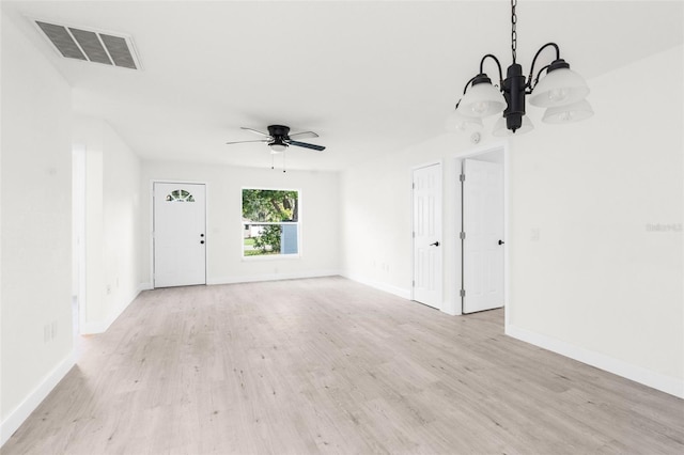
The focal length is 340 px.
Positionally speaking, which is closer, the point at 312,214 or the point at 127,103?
the point at 127,103

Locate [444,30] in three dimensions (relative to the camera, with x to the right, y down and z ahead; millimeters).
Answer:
(669, -1292, 2219)

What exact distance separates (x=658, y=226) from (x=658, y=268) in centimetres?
31

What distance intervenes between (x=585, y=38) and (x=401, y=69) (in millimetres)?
1264

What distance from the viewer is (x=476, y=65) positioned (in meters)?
2.67

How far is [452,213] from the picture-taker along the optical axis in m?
4.65

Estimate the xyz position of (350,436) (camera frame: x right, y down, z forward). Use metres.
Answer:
(0.05, 1.23, 1.99)

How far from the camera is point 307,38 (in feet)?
7.56

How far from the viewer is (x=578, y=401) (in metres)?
2.36

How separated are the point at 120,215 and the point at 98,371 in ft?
8.61

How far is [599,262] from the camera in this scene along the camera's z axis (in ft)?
9.60

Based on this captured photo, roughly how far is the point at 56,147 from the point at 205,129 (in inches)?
74.7

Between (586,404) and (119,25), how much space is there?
3940 mm

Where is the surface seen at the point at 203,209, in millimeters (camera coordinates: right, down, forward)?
(-2865, -365, 7012)

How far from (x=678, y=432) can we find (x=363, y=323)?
286 cm

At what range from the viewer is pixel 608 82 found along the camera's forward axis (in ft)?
9.30

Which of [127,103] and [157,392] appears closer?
[157,392]

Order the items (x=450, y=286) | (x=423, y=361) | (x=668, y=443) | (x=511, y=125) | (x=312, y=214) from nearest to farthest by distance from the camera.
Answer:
(x=511, y=125) → (x=668, y=443) → (x=423, y=361) → (x=450, y=286) → (x=312, y=214)

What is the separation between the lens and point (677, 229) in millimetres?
2449

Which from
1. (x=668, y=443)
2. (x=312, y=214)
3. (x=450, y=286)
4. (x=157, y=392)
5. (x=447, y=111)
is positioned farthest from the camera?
(x=312, y=214)

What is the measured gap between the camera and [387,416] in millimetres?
2193

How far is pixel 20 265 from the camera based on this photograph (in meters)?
2.19
